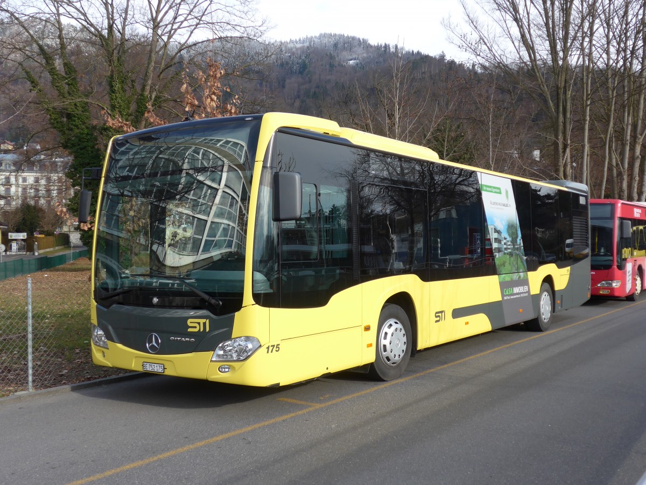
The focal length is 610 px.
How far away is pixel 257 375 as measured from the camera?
19.9 feet

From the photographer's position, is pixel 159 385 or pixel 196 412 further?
pixel 159 385

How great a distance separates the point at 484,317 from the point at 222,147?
5.88 meters

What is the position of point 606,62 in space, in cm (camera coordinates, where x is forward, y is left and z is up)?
(2520, -1171, 742)

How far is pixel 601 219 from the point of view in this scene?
18016mm

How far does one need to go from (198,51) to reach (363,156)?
1926 centimetres

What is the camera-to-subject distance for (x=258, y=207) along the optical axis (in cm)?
618

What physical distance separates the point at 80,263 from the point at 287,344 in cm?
4847

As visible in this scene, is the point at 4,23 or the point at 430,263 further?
the point at 4,23

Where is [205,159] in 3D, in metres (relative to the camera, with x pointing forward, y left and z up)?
(6.52, 1.26, 0.89)

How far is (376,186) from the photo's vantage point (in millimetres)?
7926

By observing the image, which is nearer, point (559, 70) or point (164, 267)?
point (164, 267)

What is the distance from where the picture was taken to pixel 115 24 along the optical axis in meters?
25.0

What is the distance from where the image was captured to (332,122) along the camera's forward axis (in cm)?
741

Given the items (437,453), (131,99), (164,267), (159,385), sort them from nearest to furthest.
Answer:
(437,453)
(164,267)
(159,385)
(131,99)

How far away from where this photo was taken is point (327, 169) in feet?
23.3

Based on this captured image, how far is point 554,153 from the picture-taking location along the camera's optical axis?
88.8 ft

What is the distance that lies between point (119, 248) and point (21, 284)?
26.5 metres

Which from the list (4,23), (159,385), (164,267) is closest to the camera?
(164,267)

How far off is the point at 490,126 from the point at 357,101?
517cm

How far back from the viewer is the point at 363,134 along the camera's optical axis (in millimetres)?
7887

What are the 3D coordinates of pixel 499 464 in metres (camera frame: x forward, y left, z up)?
(4.98, -1.44, -1.81)

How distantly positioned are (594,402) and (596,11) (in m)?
20.3
